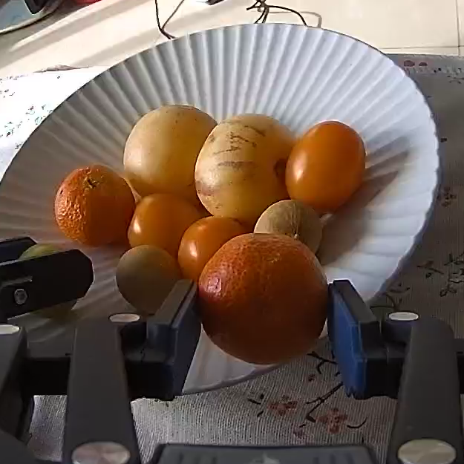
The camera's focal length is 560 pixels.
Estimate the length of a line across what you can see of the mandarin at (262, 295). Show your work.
Real size ≈ 3.2 cm
Edges: (262, 233), (262, 364)
Apparent size = 364 - 233 = 131 px
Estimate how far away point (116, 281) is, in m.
0.208
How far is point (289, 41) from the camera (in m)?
0.286
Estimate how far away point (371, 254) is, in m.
0.188
